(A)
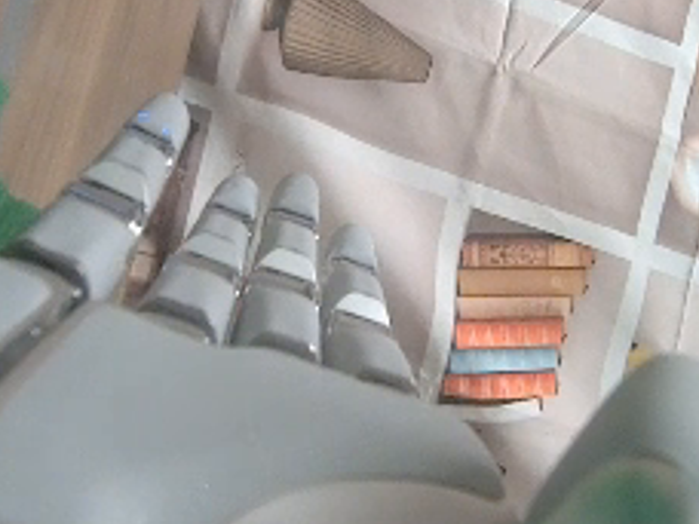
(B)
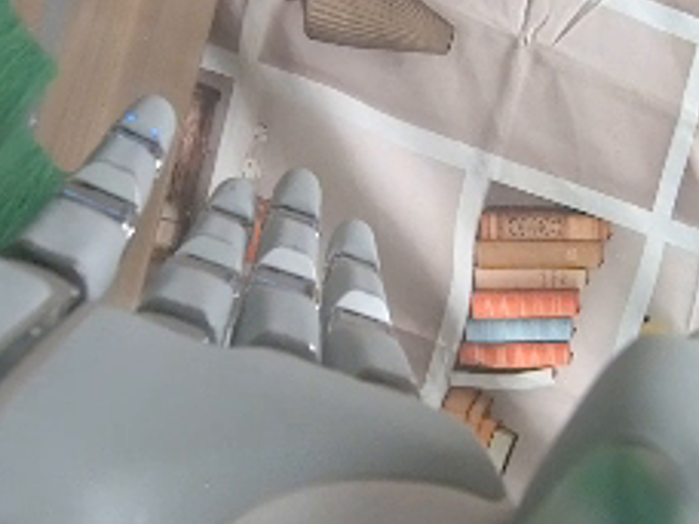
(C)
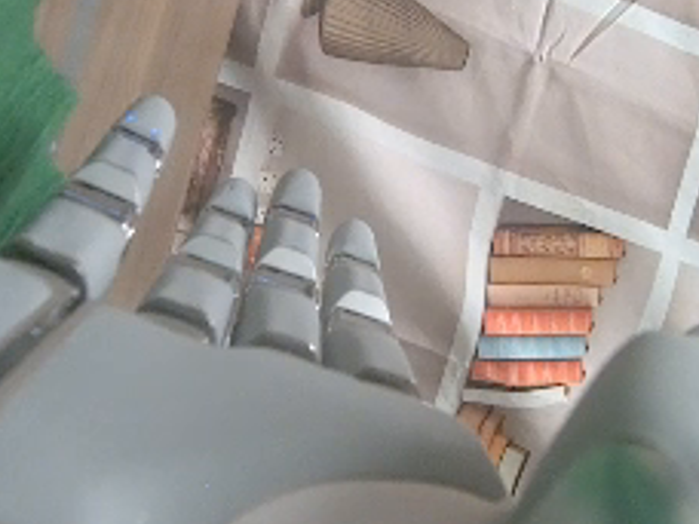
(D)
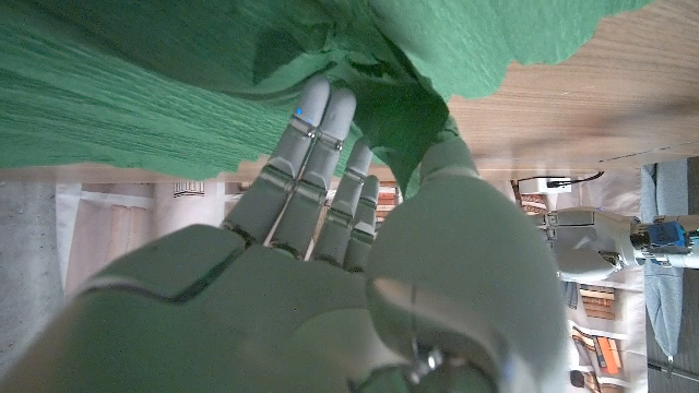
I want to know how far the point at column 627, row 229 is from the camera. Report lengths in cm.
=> 31.8
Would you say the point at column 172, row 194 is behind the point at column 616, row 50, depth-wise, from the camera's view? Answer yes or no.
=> Yes.
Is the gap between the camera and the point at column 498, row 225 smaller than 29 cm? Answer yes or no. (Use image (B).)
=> No.
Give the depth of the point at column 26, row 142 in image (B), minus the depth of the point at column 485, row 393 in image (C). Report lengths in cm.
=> -31.8
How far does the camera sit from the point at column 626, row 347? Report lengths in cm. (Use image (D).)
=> 80.5
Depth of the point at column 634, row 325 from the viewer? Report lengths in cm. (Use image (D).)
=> 79.7
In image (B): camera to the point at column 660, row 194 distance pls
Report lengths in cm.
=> 54.2
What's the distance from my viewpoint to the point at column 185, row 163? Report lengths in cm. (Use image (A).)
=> 51.1
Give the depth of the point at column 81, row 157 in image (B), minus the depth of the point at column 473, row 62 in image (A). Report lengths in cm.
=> -21.6
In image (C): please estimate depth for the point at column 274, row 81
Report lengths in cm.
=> 51.1
